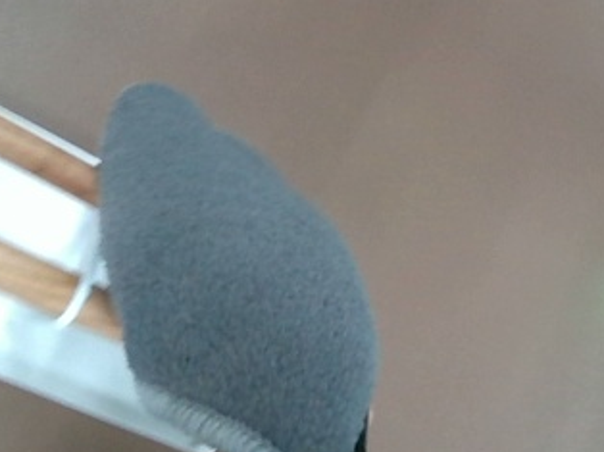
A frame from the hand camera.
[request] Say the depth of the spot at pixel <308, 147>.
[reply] roughly 431 millimeters
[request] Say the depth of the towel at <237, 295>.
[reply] roughly 148 millimeters
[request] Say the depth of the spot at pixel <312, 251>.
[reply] roughly 158 millimeters
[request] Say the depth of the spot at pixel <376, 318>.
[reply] roughly 446 millimeters
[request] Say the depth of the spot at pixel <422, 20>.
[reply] roughly 472 millimeters
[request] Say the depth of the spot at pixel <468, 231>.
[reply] roughly 480 millimeters
